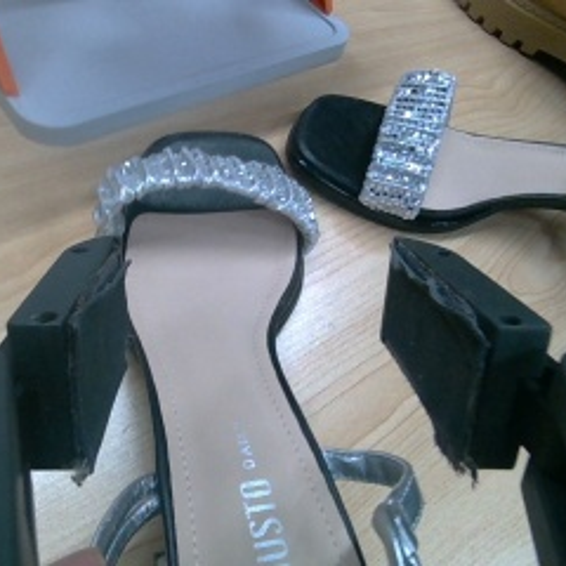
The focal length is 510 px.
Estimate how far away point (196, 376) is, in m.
0.171
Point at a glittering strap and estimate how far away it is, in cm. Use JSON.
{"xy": [416, 116], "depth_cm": 26.2}
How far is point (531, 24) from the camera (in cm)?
40.3
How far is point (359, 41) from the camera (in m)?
0.376
